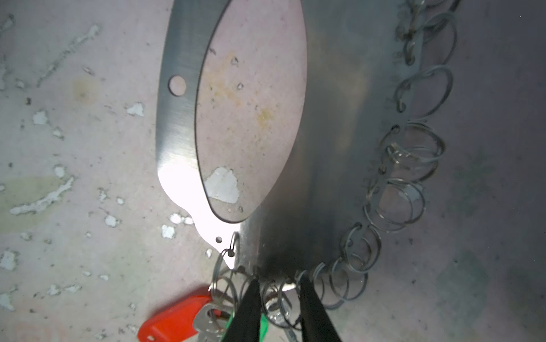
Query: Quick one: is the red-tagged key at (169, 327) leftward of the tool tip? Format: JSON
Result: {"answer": true}
